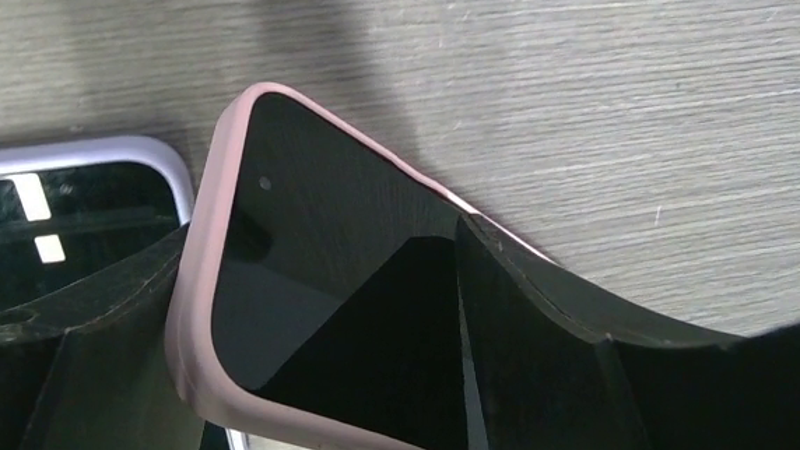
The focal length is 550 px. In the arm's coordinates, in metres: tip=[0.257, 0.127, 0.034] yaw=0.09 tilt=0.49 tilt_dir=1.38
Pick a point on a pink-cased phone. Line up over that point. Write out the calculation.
Pink-cased phone: pixel (273, 285)
Spot straight below the gripper: (344, 224)
Error right in the picture ≈ -0.019 m
Error up in the picture ≈ 0.011 m (as if seen from straight overhead; perspective puts the point's pixel below the landing spot)
Picture right, in the arm's axes = (cos(yaw), sin(yaw)) = (cos(0.09), sin(0.09)) = (0.996, 0.090)
Picture up, in the arm's axes = (-sin(yaw), cos(yaw)) = (-0.090, 0.996)
Move = error right · picture right + error up · picture up = -0.019 · (0.996, 0.090) + 0.011 · (-0.090, 0.996) = (-0.020, 0.009) m
New position = tip + move = (0.257, 0.127) + (-0.020, 0.009) = (0.237, 0.136) m
Distance to move = √((-0.020)² + 0.009²) = 0.022 m
Lined up before moving (within 0.02 m)? 0.022 ≥ 0.02, so no
